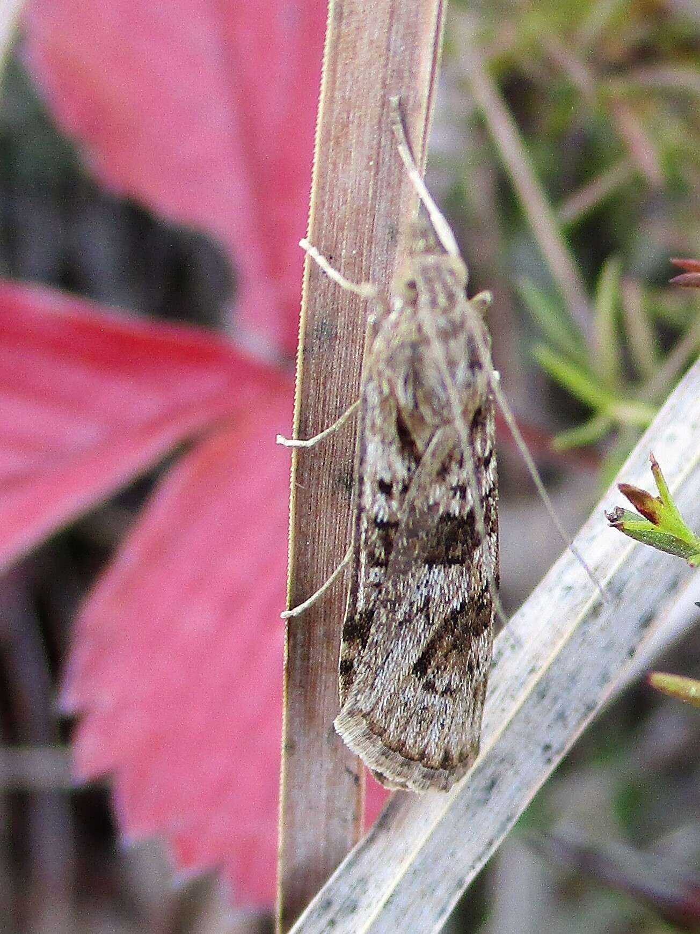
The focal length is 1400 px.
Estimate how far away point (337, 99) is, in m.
0.037
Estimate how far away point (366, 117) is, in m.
0.038
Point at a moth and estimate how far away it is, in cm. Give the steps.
Pixel: (418, 521)
Edge pixels: (395, 106), (414, 787)
Apparent span = √((414 − 395)² + (787 − 106)²) = 681 px
Actual span ≈ 1.9 cm
Depth = focal length × actual span / apparent span = 1400 × 1.9 / 681 = 3.9 cm
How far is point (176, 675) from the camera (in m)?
0.050
